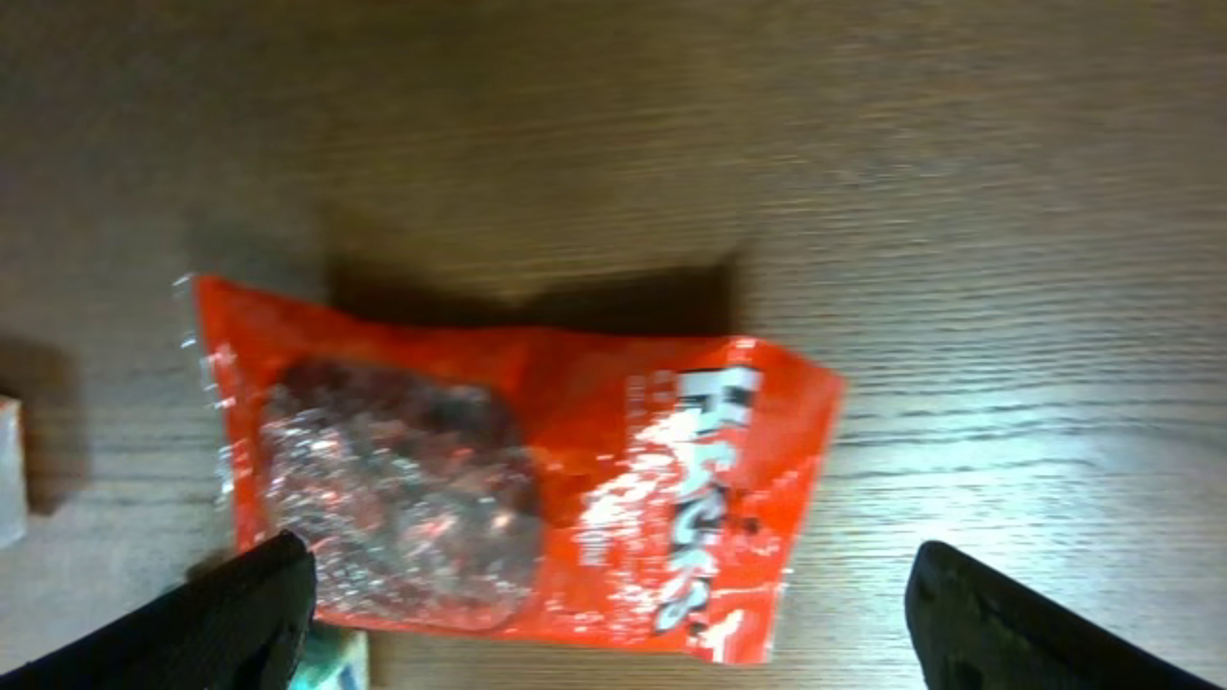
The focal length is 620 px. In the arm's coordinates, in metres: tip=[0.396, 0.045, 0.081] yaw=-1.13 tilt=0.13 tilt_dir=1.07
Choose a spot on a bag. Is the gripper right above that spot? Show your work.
Bag: pixel (539, 482)
Spot straight below the gripper: (628, 410)
Error right in the picture ≈ -0.021 m
Error up in the picture ≈ -0.019 m
Picture right, in the arm's axes = (cos(yaw), sin(yaw)) = (cos(-1.13), sin(-1.13)) = (0.427, -0.904)
Picture up, in the arm's axes = (-sin(yaw), cos(yaw)) = (0.904, 0.427)
Move = error right × picture right + error up × picture up = -0.021 × (0.427, -0.904) + (-0.019) × (0.904, 0.427) = (-0.026, 0.011) m
New position = tip + move = (0.396, 0.045) + (-0.026, 0.011) = (0.370, 0.056) m
Distance to move = √((-0.026)² + 0.011²) = 0.028 m
Lined up (within 0.02 m)? 0.028 ≥ 0.02, so no
